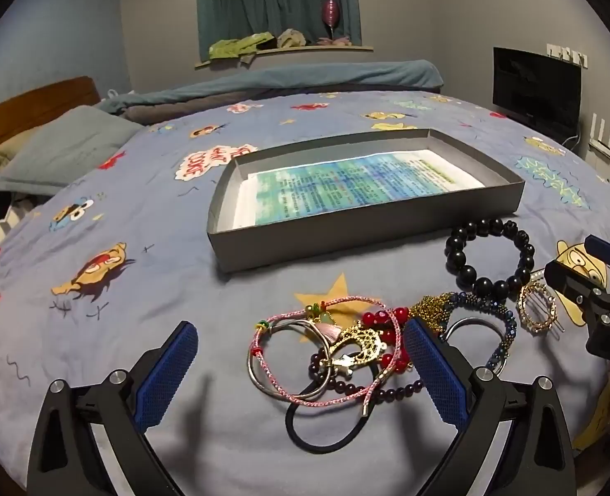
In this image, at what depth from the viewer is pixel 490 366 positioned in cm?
11.2

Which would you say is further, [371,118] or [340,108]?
[340,108]

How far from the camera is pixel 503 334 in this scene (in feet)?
0.399

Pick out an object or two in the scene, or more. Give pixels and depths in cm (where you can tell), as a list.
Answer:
- grey shallow box (367, 234): 18.1 cm
- black bead bracelet (487, 259)
- black hair tie (321, 437)
- rolled blanket (301, 77): 101.5 cm

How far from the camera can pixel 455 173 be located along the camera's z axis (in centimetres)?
27.0

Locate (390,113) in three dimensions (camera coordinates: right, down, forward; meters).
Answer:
(0.229, -0.360, 0.589)

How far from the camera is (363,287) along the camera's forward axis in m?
0.162

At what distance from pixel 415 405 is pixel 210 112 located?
1.094 meters

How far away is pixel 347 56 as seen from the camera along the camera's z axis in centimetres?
183.5

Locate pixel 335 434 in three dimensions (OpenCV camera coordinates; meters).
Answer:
(0.016, 0.095, 0.104)

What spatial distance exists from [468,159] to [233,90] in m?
1.089

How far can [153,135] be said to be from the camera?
2.313 ft

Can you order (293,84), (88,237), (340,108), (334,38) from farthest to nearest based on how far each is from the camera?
1. (334,38)
2. (293,84)
3. (340,108)
4. (88,237)

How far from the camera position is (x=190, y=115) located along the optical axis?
2.910ft

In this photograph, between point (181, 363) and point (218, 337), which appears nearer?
point (181, 363)

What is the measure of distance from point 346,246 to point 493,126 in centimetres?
68.9

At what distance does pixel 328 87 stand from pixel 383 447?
1269 mm

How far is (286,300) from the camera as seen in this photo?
0.530 ft
